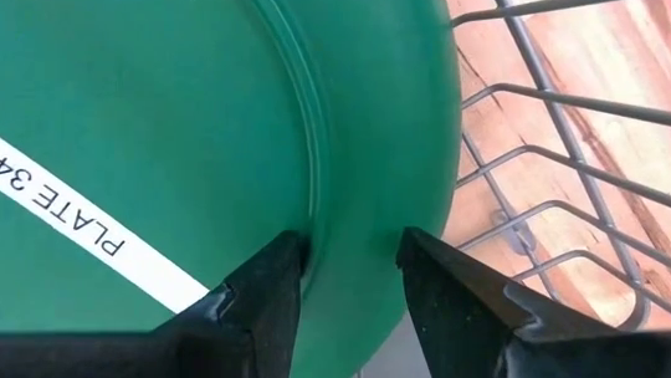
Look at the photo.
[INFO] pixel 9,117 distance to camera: 0.11 m
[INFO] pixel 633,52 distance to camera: 0.14 m
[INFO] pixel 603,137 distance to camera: 0.16 m
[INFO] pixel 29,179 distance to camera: 0.12 m
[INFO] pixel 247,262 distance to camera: 0.08 m
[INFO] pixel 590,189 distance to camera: 0.16 m
